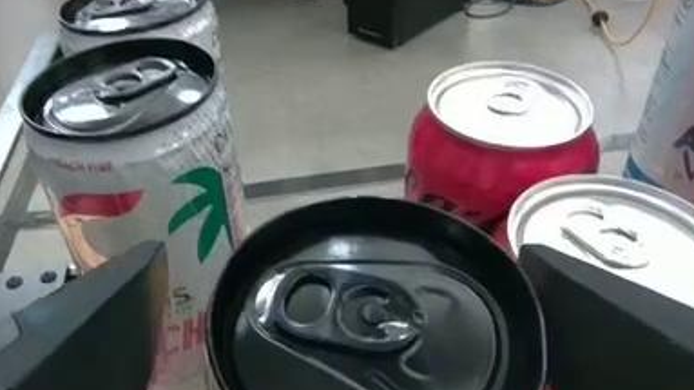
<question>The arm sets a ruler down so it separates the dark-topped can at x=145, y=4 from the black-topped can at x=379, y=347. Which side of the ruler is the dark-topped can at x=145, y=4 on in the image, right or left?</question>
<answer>Left.</answer>
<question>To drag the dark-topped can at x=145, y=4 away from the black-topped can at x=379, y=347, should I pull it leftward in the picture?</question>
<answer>Yes.</answer>
